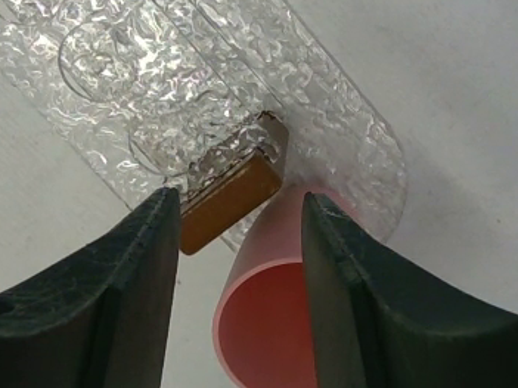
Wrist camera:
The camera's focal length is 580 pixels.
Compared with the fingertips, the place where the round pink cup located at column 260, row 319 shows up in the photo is lower.
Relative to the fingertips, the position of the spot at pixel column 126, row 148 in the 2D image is higher.
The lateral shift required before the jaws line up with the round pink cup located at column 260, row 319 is 8 millimeters to the right.
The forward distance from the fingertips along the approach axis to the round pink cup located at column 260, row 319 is 29 millimeters.
